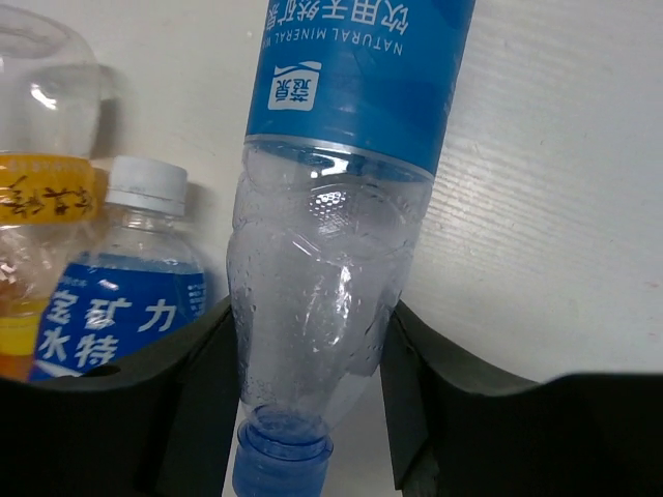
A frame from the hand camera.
The spot at (433, 232) or the spot at (328, 316): which one is farther away from the camera? Answer: The spot at (433, 232).
The spot at (633, 90) or the spot at (278, 113): which one is farther away from the camera? Answer: The spot at (633, 90).
The spot at (240, 81) or the spot at (280, 185): which one is farther away from the camera? Answer: The spot at (240, 81).
Give me the depth of the spot at (610, 249). Round it. Answer: 18 cm.
What's the spatial distance between the spot at (610, 249) and the spot at (633, 90)? Round it. Answer: 7 cm.
distance from the spot at (280, 185) to the spot at (328, 316)? Round it. Answer: 4 cm.
